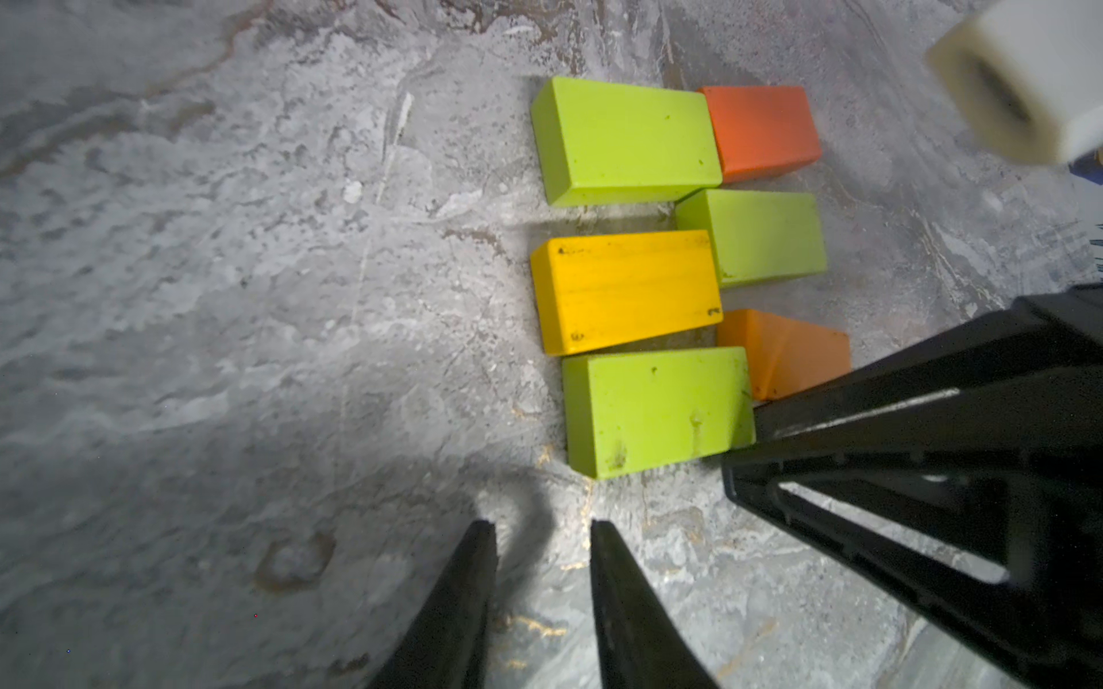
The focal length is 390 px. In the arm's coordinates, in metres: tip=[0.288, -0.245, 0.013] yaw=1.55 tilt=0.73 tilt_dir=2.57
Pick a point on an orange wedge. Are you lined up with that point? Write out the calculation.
Orange wedge: pixel (782, 351)
Going straight down, the gripper lands at: (534, 535)
Offset right in the image: about 0.080 m
Offset up in the image: about 0.046 m
Image right, in the arm's axes = (cos(yaw), sin(yaw)) = (cos(1.55), sin(1.55)) = (0.021, 1.000)
Image up, in the arm's axes = (-sin(yaw), cos(yaw)) = (-1.000, 0.021)
Move = offset right * image right + offset up * image up = 0.080 * (0.021, 1.000) + 0.046 * (-1.000, 0.021) = (-0.044, 0.081) m
New position = tip + move = (0.288, -0.245) + (-0.044, 0.081) = (0.244, -0.164) m
Length of the move = sqrt((-0.044)^2 + 0.081^2) = 0.092 m
Lined up (within 0.02 m)? 0.092 >= 0.02, so no
